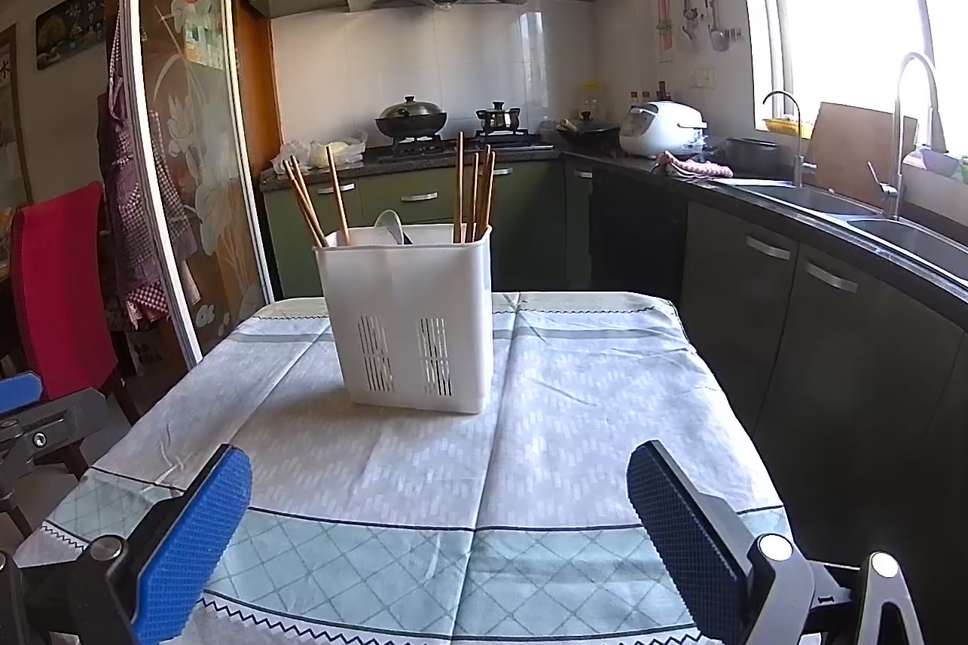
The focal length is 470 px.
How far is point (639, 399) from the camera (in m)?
0.400
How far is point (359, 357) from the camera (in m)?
0.413
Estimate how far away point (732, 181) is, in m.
0.998
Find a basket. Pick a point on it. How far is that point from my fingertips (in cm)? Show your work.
Where the fingertips would meet: pixel (437, 451), depth ≈ 12.9 cm
Basket: pixel (410, 310), depth ≈ 37.5 cm
Forward = object depth - fingertip depth = 37.5 - 12.9 = 24.6 cm
Right of the fingertips ≈ -2.0 cm
Down from the fingertips ≈ -4.7 cm
Straight-line distance = sqrt(forward^2 + right^2 + down^2) = sqrt(24.6^2 + (-2.0)^2 + (-4.7)^2) = 25.1 cm
